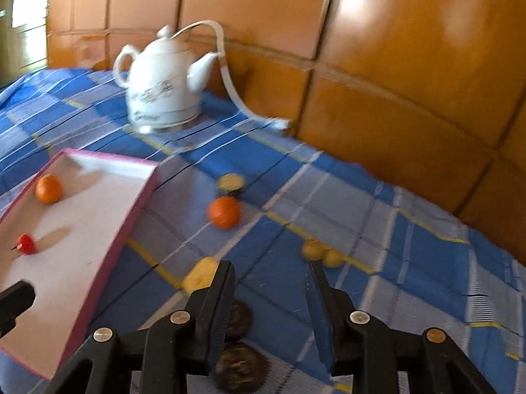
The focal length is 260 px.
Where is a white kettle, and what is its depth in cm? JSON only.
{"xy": [164, 85], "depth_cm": 39.6}
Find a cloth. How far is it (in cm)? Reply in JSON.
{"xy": [419, 270], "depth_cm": 32.0}
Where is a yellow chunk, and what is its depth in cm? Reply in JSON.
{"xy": [200, 278], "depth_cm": 23.4}
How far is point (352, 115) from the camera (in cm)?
46.3
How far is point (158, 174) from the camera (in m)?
0.340
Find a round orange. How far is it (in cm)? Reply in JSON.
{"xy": [223, 213], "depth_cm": 29.8}
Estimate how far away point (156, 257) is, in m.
0.261
